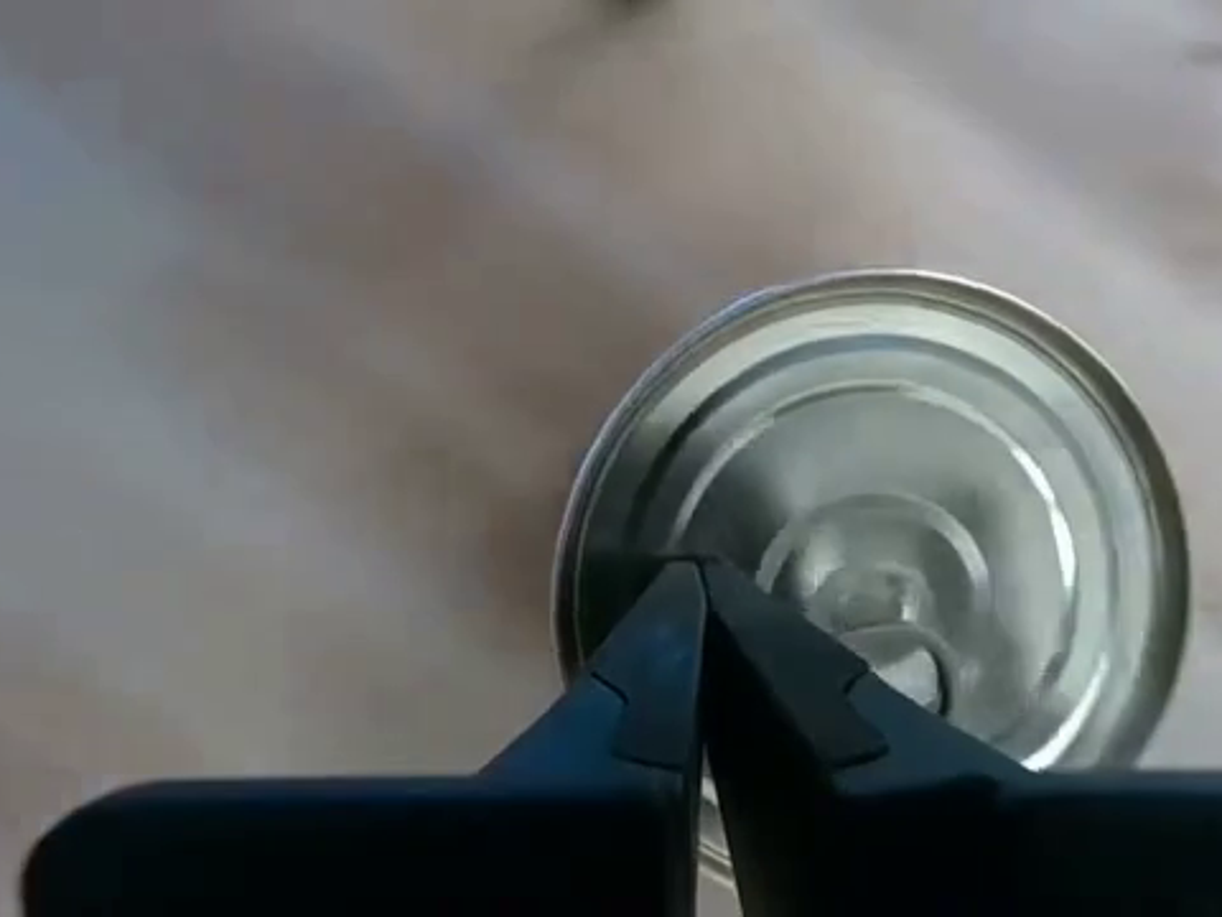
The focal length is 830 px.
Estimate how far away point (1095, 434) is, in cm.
13.0
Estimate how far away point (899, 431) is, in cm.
12.9
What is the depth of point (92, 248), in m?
0.124
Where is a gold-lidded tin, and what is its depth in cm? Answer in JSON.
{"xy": [879, 441], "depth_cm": 12.9}
